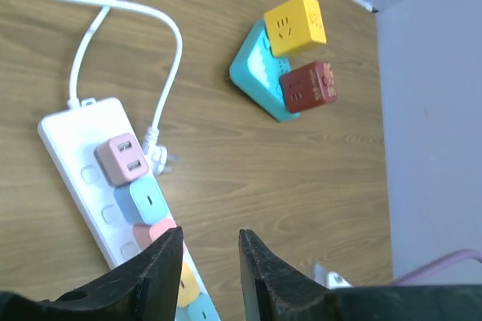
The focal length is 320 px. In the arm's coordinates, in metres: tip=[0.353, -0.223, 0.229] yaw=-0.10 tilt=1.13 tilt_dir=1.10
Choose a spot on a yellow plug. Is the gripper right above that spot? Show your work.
Yellow plug: pixel (294, 23)
Where the gripper would land: (85, 235)
Gap right in the image ≈ 0.222 m
Gap up in the image ≈ 0.274 m
Image right, in the arm's axes = (cos(yaw), sin(yaw)) = (cos(-0.10), sin(-0.10)) = (0.995, -0.100)
Image up, in the arm's axes = (-sin(yaw), cos(yaw)) = (0.100, 0.995)
Move = gap right × image right + gap up × image up = 0.222 × (0.995, -0.100) + 0.274 × (0.100, 0.995) = (0.248, 0.250) m
Goal = tip + move = (0.353, -0.223) + (0.248, 0.250) = (0.601, 0.027) m
Distance to move = √(0.248² + 0.250²) = 0.352 m
Lined up (within 0.02 m)? 0.352 ≥ 0.02, so no
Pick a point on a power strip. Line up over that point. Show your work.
Power strip: pixel (71, 134)
Where the gripper would land: (85, 235)
Gap right in the image ≈ -0.025 m
Gap up in the image ≈ 0.091 m
Image right, in the arm's axes = (cos(yaw), sin(yaw)) = (cos(-0.10), sin(-0.10)) = (0.995, -0.100)
Image up, in the arm's axes = (-sin(yaw), cos(yaw)) = (0.100, 0.995)
Move = gap right × image right + gap up × image up = -0.025 × (0.995, -0.100) + 0.091 × (0.100, 0.995) = (-0.016, 0.093) m
Goal = tip + move = (0.353, -0.223) + (-0.016, 0.093) = (0.337, -0.130) m
Distance to move = √((-0.016)² + 0.093²) = 0.094 m
Already lined up (within 0.02 m)? 0.094 ≥ 0.02, so no
